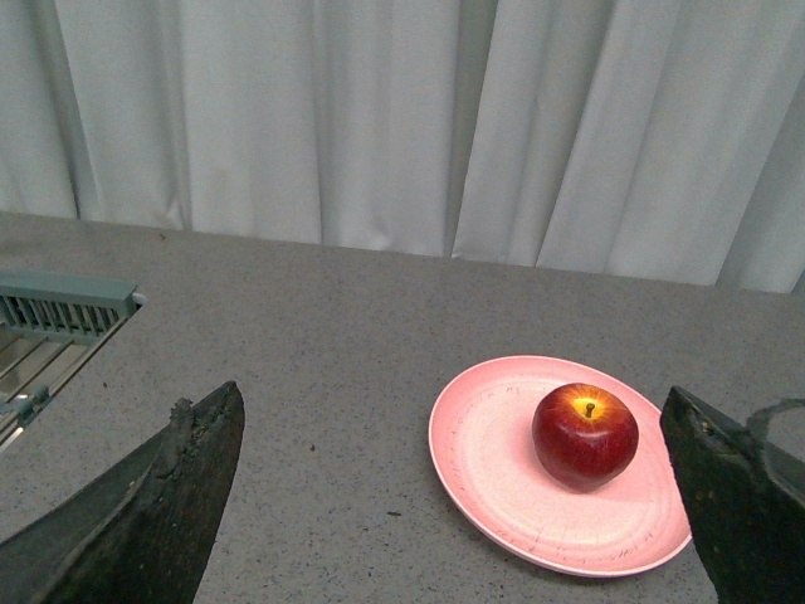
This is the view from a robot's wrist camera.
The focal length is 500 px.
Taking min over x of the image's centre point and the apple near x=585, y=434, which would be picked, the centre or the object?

the centre

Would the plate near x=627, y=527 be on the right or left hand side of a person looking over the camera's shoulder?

right

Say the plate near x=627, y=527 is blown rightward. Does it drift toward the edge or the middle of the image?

the edge

